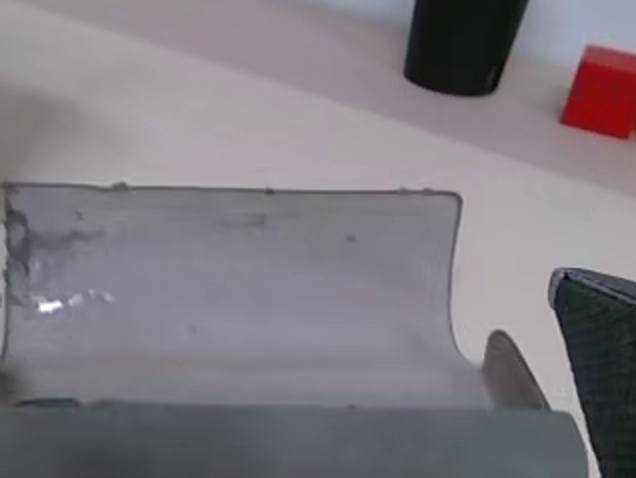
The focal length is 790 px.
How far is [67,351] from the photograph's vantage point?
0.753ft

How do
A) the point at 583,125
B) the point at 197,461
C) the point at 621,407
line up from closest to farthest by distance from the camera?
the point at 621,407, the point at 197,461, the point at 583,125

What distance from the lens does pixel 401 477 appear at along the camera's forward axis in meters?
0.192

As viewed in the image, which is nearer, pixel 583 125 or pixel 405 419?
pixel 405 419

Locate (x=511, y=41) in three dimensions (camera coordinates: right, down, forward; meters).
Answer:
(0.113, -0.118, 0.498)

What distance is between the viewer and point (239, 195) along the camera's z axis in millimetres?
252

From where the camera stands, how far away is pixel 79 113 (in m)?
0.392

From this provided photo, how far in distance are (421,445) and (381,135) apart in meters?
0.256

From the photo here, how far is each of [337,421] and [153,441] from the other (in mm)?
44

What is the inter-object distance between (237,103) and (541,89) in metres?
0.208

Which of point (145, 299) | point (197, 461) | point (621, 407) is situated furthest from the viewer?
point (145, 299)

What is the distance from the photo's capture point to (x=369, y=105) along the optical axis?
46.2 cm

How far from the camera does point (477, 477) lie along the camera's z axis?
0.646 ft

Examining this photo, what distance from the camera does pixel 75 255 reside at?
24.2 centimetres

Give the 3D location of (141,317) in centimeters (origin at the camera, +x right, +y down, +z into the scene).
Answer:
(-5.7, 2.5, 25.0)

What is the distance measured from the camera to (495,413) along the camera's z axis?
0.668 ft

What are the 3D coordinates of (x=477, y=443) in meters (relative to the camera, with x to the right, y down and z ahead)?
(0.038, 0.049, 0.197)

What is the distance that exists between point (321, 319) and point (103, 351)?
74 mm

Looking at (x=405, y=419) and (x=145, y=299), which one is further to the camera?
(x=145, y=299)

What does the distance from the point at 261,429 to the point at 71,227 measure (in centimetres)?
9.9

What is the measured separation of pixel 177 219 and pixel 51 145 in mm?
139

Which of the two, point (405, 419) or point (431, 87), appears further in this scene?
point (431, 87)

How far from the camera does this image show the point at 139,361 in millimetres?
232
